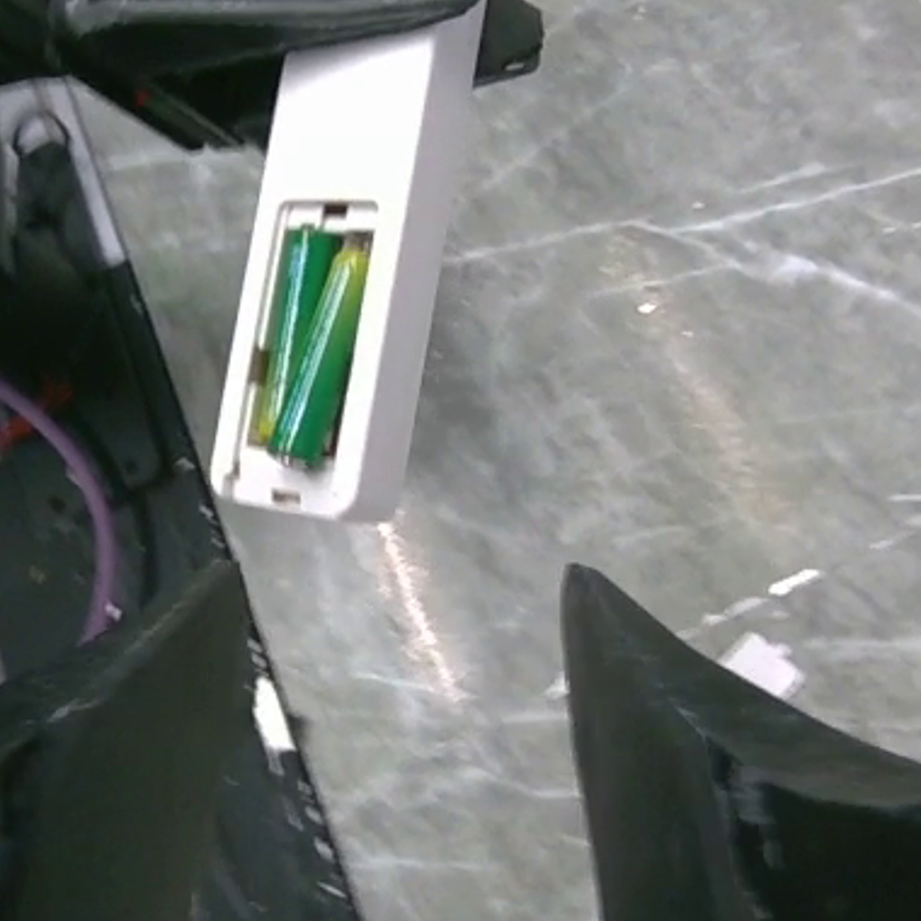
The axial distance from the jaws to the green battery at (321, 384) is 0.042 meters.
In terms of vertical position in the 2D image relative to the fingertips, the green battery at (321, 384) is further up.
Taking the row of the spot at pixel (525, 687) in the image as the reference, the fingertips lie above it.
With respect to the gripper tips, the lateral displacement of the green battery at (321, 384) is 0.015 meters to the left.
